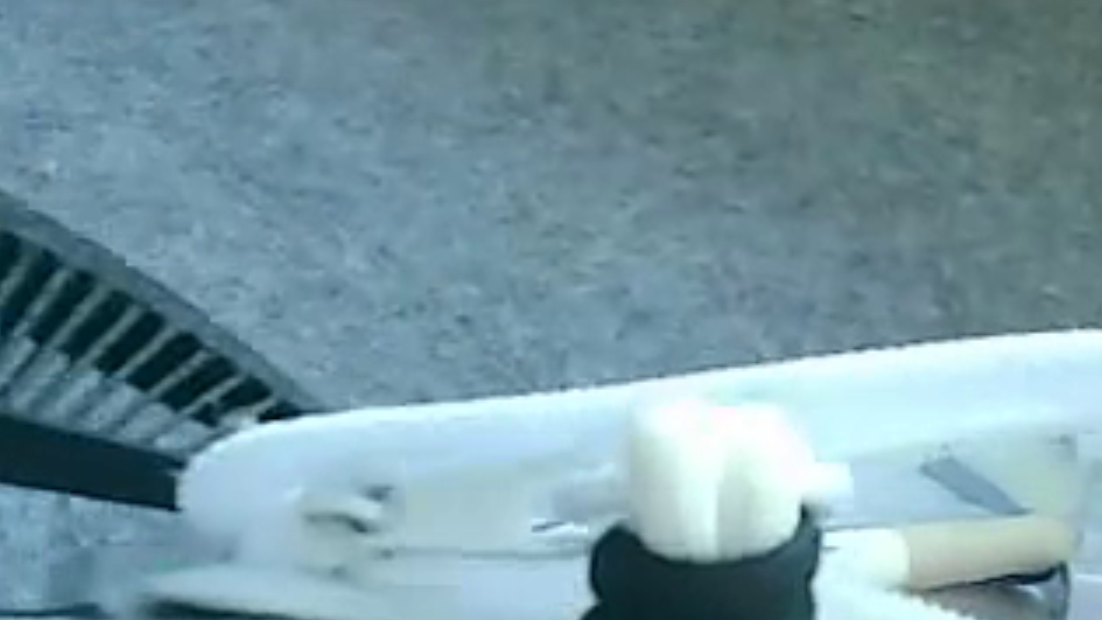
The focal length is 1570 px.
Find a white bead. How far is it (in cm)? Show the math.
Position in the image: (715, 471)
Edges: (728, 557), (736, 406)
Size in the image = sqrt((736 - 728)^2 + (557 - 406)^2) = 151 px
True size ≈ 1.0 cm
Depth = focal length * true size / size in the image = 1570 * 1.0 / 151 = 10.4 cm
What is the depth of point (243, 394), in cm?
16.3
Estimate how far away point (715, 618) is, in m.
0.108
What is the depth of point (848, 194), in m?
0.429
